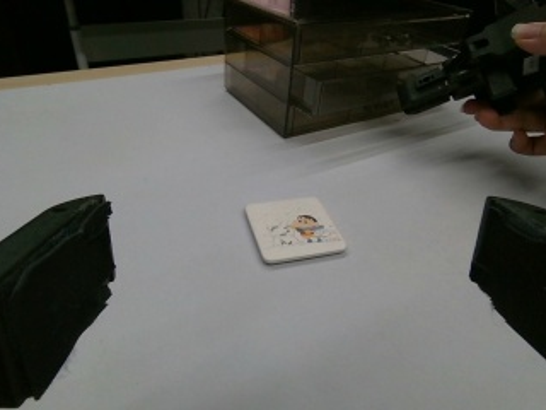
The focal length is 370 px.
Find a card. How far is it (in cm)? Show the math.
Pixel: (296, 234)
Opposite edges: (254, 235), (332, 222)
Size in the image = √((332 - 254)² + (235 - 222)²) = 79 px
True size ≈ 5.6 cm
Depth = focal length · true size / size in the image = 370 · 5.6 / 79 = 26.2 cm
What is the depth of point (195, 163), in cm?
31.7
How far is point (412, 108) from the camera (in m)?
0.34
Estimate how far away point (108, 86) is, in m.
0.43
